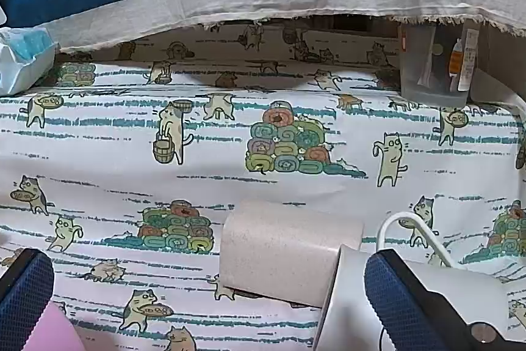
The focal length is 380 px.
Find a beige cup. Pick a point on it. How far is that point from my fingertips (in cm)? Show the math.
Where the fingertips would meet: at (213, 246), depth ≈ 12.9 cm
Beige cup: at (283, 256), depth ≈ 26.3 cm
Forward = object depth − fingertip depth = 26.3 − 12.9 = 13.4 cm
Right of the fingertips ≈ 5.2 cm
Down from the fingertips ≈ 4.7 cm
Total distance = √(forward² + right² + down²) = √(13.4² + 5.2² + 4.7²) = 15.1 cm
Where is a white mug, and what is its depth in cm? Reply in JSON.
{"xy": [351, 323], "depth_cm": 16.6}
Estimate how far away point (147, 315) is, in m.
0.261
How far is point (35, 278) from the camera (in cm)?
9.6
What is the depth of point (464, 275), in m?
0.176
